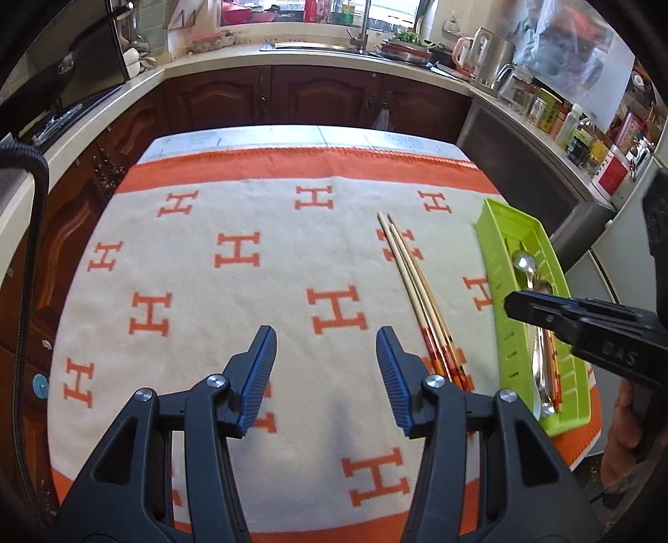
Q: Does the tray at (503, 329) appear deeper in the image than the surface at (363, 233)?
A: Nope
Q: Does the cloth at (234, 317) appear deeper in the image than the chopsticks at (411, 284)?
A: Nope
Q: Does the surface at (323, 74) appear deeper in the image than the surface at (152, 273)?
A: Yep
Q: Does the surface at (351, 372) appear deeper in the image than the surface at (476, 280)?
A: Nope
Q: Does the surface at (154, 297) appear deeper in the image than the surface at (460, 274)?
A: Nope
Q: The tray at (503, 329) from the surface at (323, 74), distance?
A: ~82.6 cm
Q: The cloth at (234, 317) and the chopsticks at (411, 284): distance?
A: I get 16.9 cm.
